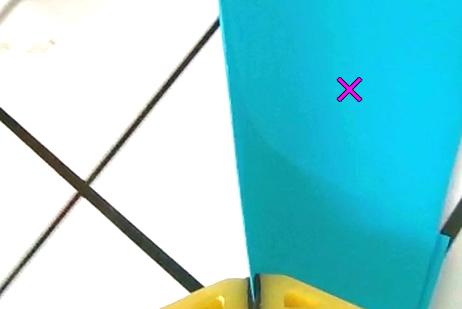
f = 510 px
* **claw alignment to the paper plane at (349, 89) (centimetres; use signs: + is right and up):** +3, +1
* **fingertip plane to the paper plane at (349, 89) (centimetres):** 7
